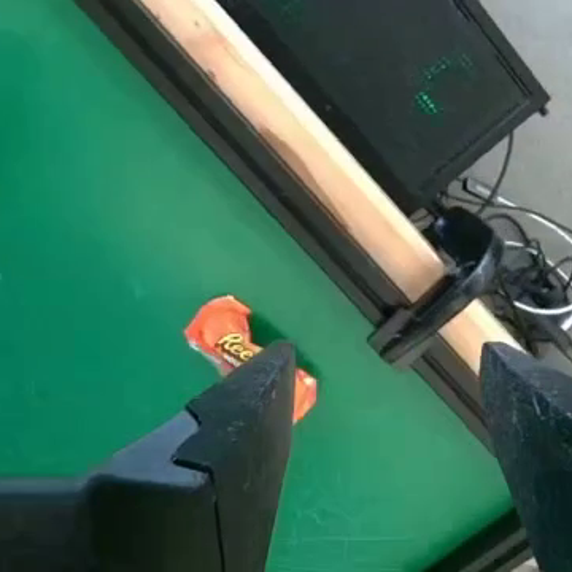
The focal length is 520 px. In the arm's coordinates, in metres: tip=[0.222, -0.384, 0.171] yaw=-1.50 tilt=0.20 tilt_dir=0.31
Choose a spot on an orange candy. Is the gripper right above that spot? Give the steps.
Orange candy: pixel (218, 334)
Where the gripper would land: (386, 272)
Offset right in the image ≈ -0.084 m
Offset up in the image ≈ -0.032 m
Image right, in the arm's axes = (cos(yaw), sin(yaw)) = (cos(-1.50), sin(-1.50)) = (0.071, -0.997)
Image up, in the arm's axes = (-sin(yaw), cos(yaw)) = (0.997, 0.071)
Move = offset right × image right + offset up × image up = -0.084 × (0.071, -0.997) + (-0.032) × (0.997, 0.071) = (-0.038, 0.081) m
Target = tip + move = (0.222, -0.384) + (-0.038, 0.081) = (0.184, -0.303) m
Distance to move = √((-0.038)² + 0.081²) = 0.089 m
Lined up (within 0.02 m)? 0.089 ≥ 0.02, so no
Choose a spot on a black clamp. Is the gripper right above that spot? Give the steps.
Black clamp: pixel (458, 232)
Where the gripper would land: (386, 272)
Offset right in the image ≈ 0.039 m
Offset up in the image ≈ 0.018 m
Image right, in the arm's axes = (cos(yaw), sin(yaw)) = (cos(-1.50), sin(-1.50)) = (0.071, -0.997)
Image up, in the arm's axes = (-sin(yaw), cos(yaw)) = (0.997, 0.071)
Move = offset right × image right + offset up × image up = 0.039 × (0.071, -0.997) + 0.018 × (0.997, 0.071) = (0.021, -0.038) m
Target = tip + move = (0.222, -0.384) + (0.021, -0.038) = (0.243, -0.422) m
Distance to move = √(0.021² + (-0.038)²) = 0.043 m
Lined up (within 0.02 m)? 0.043 ≥ 0.02, so no
